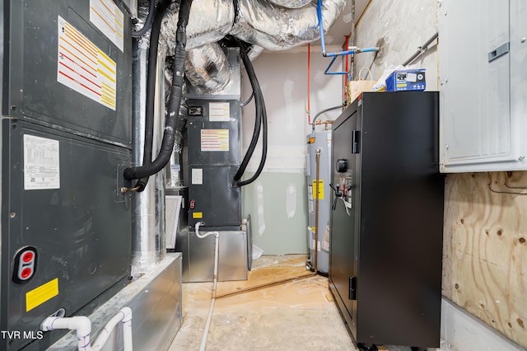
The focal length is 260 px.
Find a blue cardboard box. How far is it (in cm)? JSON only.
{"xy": [406, 80], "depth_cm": 152.1}
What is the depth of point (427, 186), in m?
1.501
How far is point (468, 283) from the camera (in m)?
1.420
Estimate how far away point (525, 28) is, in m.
1.065
